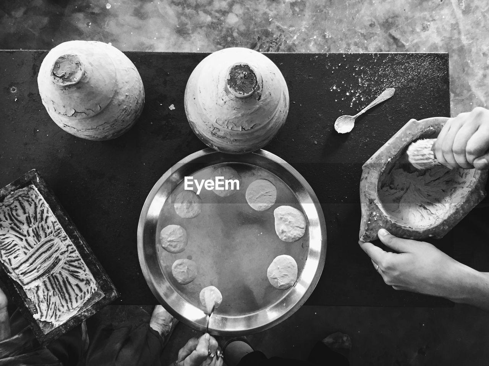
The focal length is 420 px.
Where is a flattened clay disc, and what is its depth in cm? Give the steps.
Position in the image: (289, 223)
Opposite edges: (280, 206), (297, 239)
Span in pixels = √((297 − 280)² + (239 − 206)²) = 37 px
Physical span ≈ 7.1 cm
Distance from the camera = focal length × physical span ÷ span in pixels = 420 × 7.1 ÷ 37 = 80.6 cm
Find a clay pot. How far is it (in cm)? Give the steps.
Position in the image: (91, 89)
Opposite edges: (45, 58), (136, 119)
Span in pixels = √((136 − 45)² + (119 − 58)²) = 110 px
Physical span ≈ 16.2 cm
Distance from the camera = focal length × physical span ÷ span in pixels = 420 × 16.2 ÷ 110 = 61.9 cm
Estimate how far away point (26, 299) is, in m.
0.73
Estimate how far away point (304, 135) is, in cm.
80.2
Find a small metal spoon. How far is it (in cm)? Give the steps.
Position in the image: (350, 119)
Opposite edges: (336, 130), (394, 89)
Span in pixels = √((394 − 336)² + (130 − 89)²) = 71 px
Physical span ≈ 13.5 cm
Distance from the camera = focal length × physical span ÷ span in pixels = 420 × 13.5 ÷ 71 = 79.9 cm
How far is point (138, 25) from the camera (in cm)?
107.3
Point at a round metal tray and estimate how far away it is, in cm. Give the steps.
Position in the image: (231, 244)
Opposite edges: (139, 223), (324, 264)
Span in pixels = √((324 − 139)² + (264 − 223)²) = 189 px
Physical span ≈ 36.1 cm
Distance from the camera = focal length × physical span ÷ span in pixels = 420 × 36.1 ÷ 189 = 80.2 cm
